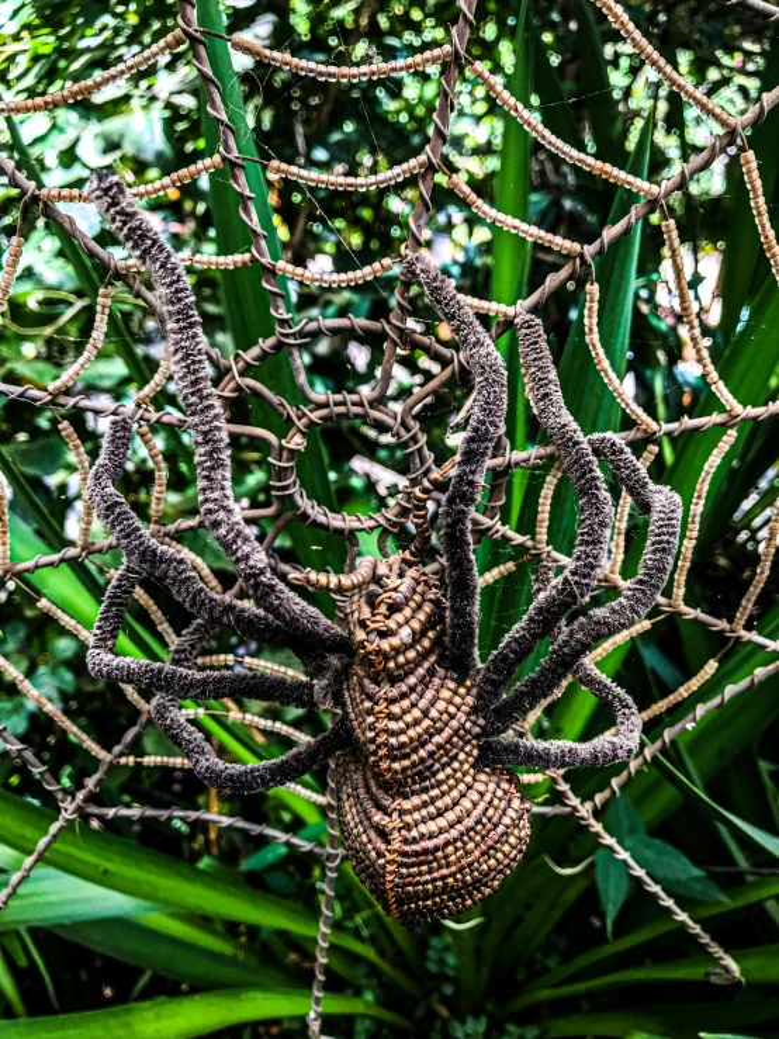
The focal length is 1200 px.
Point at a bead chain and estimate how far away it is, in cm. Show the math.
Position in the image: (339, 71)
Edges: (232, 48), (449, 59)
Size in the image = sqrt((449 - 232)^2 + (59 - 48)^2) = 217 px
Physical size: about 7.9 cm
Depth = focal length * physical size / size in the image = 1200 * 7.9 / 217 = 43.7 cm
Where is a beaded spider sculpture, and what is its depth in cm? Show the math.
Position in the image: (391, 624)
Edges: (93, 180), (526, 838)
Size in the image = sqrt((526 - 93)^2 + (838 - 180)^2) = 788 px
Physical size: about 28.7 cm
Depth = focal length * physical size / size in the image = 1200 * 28.7 / 788 = 43.7 cm
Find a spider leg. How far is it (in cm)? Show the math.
Position in the image: (207, 422)
Edges: (101, 173), (308, 654)
Size in the image = sqrt((308 - 101)^2 + (654 - 173)^2) = 524 px
Physical size: about 17.4 cm
Depth = focal length * physical size / size in the image = 1200 * 17.4 / 524 = 39.8 cm
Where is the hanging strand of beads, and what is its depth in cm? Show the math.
Position in the image: (693, 318)
Edges: (662, 221), (731, 414)
Size in the image = sqrt((731 - 662)^2 + (414 - 221)^2) = 205 px
Physical size: about 8.3 cm
Depth = focal length * physical size / size in the image = 1200 * 8.3 / 205 = 48.6 cm
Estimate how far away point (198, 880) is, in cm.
63.8
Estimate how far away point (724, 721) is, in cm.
65.7
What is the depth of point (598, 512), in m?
0.41
